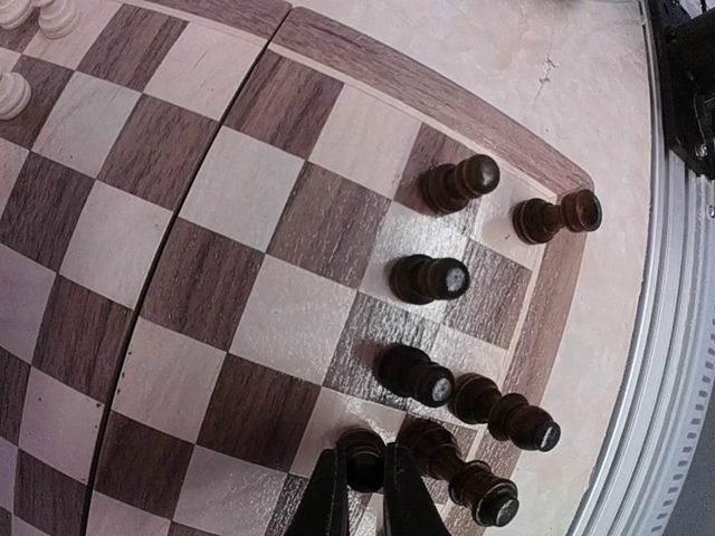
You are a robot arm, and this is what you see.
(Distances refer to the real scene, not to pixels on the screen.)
The distance from the spot at pixel (265, 411) to the spot at pixel (596, 402) is 17.0 cm.
The depth of the spot at pixel (596, 402) is 17.6 cm.
From the lens, the spot at pixel (210, 488) is about 10.3 cm away.
The z-distance from the camera to the spot at pixel (306, 462) is 11.2 cm.
